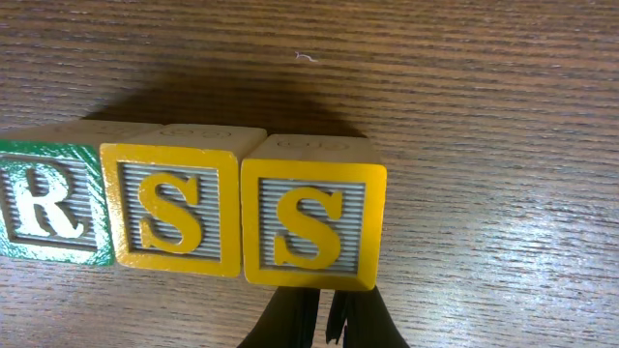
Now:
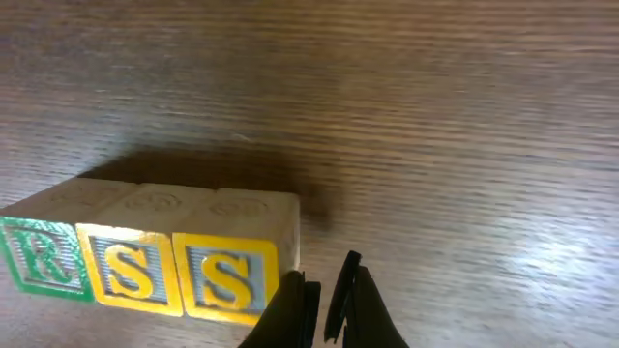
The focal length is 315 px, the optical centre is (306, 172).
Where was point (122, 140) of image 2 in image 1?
[149, 67]
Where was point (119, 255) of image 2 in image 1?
[159, 190]
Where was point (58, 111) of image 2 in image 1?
[65, 30]
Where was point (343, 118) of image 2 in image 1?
[434, 32]
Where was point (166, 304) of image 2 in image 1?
[218, 260]
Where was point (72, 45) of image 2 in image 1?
out of view
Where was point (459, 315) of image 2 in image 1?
[546, 275]
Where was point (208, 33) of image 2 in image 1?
out of view
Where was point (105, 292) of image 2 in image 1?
[131, 248]
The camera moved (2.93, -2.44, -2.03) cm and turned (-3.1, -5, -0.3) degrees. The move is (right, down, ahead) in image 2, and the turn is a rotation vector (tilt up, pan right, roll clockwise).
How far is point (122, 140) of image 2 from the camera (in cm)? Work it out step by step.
Same point in image 1: (149, 67)
Lens distortion: small
Corrected for the turn = (149, 67) rotated by (3.1, 5, 0.3) degrees = (180, 51)
Shift in y = 51 − 140 = -89 px
Pixels from centre = 51 − 172 = -121 px
Depth = (focal length × move down − pixels from centre × move ahead) ÷ shift = (315 × (-2.44) − (-121) × (-2.03)) ÷ (-89) = (-768.6 − 245.63) ÷ (-89) = -1014.23 ÷ (-89) = 11.4 cm
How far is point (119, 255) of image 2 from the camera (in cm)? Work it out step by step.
Same point in image 1: (159, 190)
Lens distortion: small
Corrected for the turn = (159, 190) rotated by (3.1, 5, 0.3) degrees = (191, 172)
Shift in y = 172 − 255 = -83 px
Pixels from centre = 172 − 172 = 0 px
Depth = (focal length × move down − pixels from centre × move ahead) ÷ shift = (315 × (-2.44) − 0 × (-2.03)) ÷ (-83) = (-768.6 − 0) ÷ (-83) = -768.6 ÷ (-83) = 9.3 cm
